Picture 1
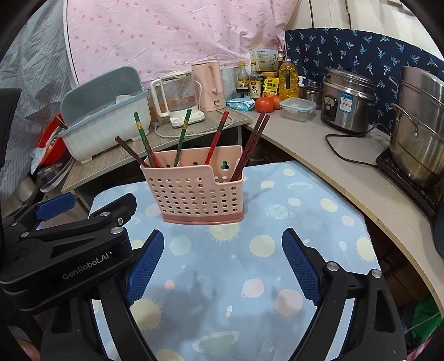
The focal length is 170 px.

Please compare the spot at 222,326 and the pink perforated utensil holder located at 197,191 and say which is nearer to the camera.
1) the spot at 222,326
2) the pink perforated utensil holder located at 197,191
1
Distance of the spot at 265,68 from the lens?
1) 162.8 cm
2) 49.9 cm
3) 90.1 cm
3
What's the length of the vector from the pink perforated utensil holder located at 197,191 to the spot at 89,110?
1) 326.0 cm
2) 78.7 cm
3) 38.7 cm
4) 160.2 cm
2
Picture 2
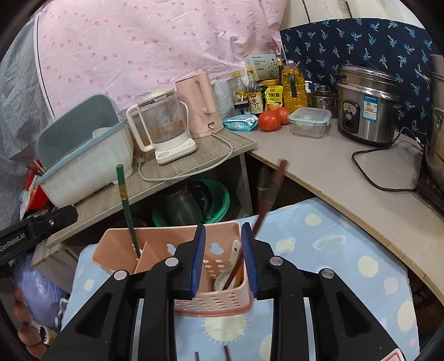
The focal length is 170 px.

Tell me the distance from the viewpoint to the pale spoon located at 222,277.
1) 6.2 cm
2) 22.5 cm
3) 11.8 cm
2
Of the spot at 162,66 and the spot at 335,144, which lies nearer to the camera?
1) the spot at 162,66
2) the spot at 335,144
2
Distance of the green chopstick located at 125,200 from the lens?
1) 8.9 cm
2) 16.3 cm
2
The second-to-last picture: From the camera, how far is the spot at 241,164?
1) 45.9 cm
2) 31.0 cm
2
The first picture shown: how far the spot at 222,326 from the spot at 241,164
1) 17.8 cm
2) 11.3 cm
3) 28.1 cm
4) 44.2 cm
3
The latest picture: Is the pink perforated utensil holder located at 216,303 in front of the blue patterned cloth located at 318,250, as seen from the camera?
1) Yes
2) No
1
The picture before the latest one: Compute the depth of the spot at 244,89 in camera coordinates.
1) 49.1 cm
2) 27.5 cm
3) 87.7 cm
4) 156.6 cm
3
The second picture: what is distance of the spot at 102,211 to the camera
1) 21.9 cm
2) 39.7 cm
2
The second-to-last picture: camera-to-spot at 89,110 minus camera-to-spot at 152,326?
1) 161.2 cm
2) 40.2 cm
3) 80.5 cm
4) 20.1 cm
2
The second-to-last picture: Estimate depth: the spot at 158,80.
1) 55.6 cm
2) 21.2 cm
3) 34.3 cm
1
